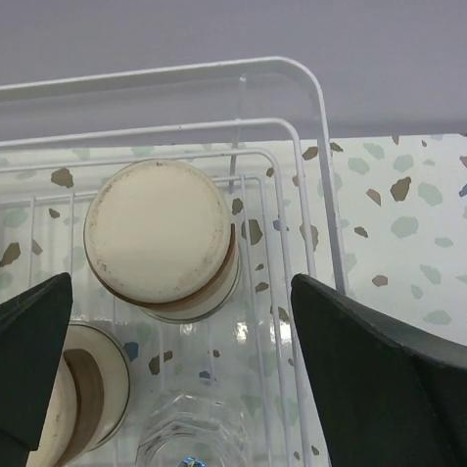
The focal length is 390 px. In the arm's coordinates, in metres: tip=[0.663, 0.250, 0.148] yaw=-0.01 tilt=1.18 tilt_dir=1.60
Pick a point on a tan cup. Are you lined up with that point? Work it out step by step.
Tan cup: pixel (159, 243)
Spot straight below the gripper: (182, 287)
Gap right in the picture ≈ -0.009 m
Gap up in the picture ≈ 0.019 m
Picture right, in the arm's axes = (cos(yaw), sin(yaw)) = (cos(-0.01), sin(-0.01)) = (1.000, -0.010)
Picture up, in the arm's axes = (-sin(yaw), cos(yaw)) = (0.010, 1.000)
Move = gap right × picture right + gap up × picture up = -0.009 × (1.000, -0.010) + 0.019 × (0.010, 1.000) = (-0.009, 0.019) m
New position = tip + move = (0.663, 0.250) + (-0.009, 0.019) = (0.654, 0.269) m
Distance to move = √((-0.009)² + 0.019²) = 0.021 m
Lined up (within 0.02 m)? 0.021 ≥ 0.02, so no
